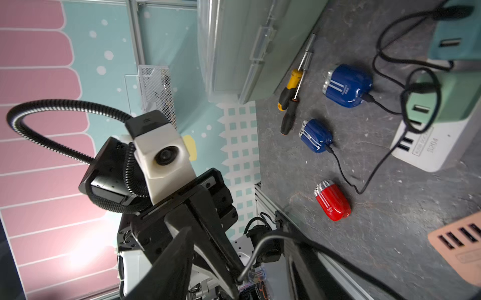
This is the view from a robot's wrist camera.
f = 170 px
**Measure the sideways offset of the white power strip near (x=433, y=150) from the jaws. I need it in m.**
The left-right offset of the white power strip near (x=433, y=150) with respect to the end effector is 0.213 meters to the right.

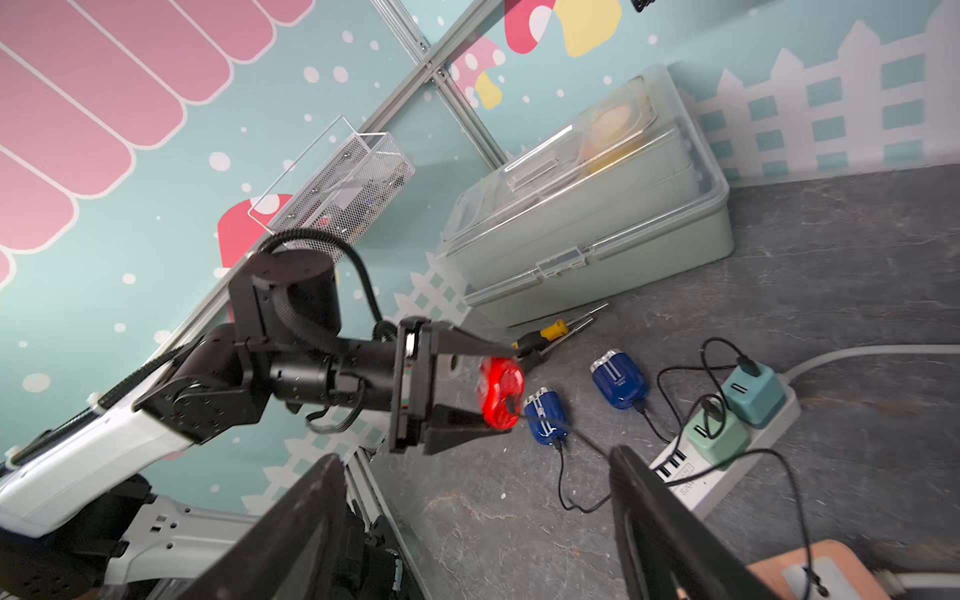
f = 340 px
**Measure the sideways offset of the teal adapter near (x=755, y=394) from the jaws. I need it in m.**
The left-right offset of the teal adapter near (x=755, y=394) with respect to the end effector is 0.242 meters to the right.

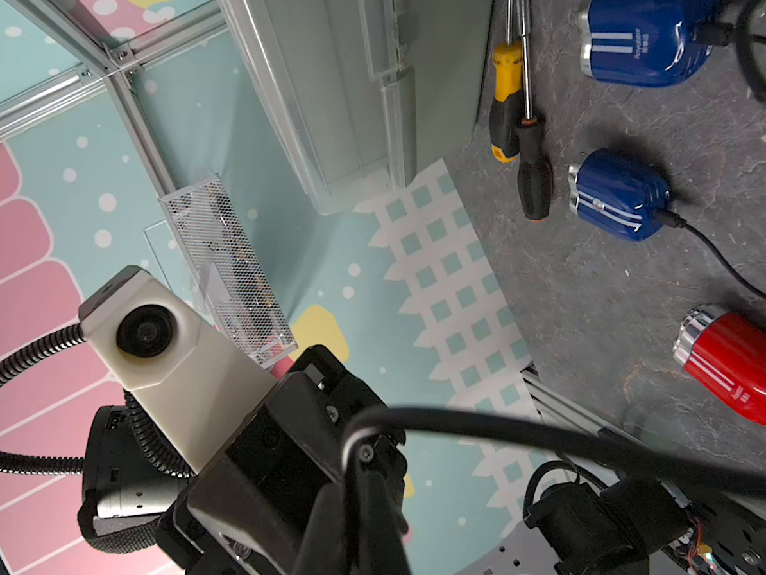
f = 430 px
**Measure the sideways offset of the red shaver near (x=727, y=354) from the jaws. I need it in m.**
The left-right offset of the red shaver near (x=727, y=354) with respect to the end effector is 0.240 meters to the right.

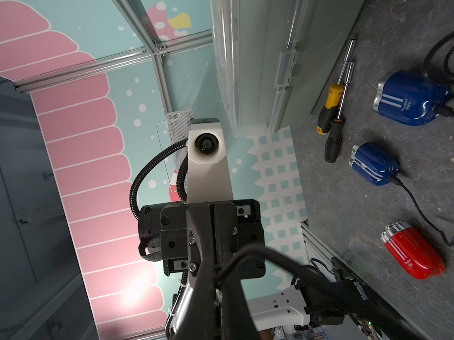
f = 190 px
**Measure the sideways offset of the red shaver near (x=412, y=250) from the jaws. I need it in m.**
The left-right offset of the red shaver near (x=412, y=250) with respect to the end effector is 0.280 meters to the right.

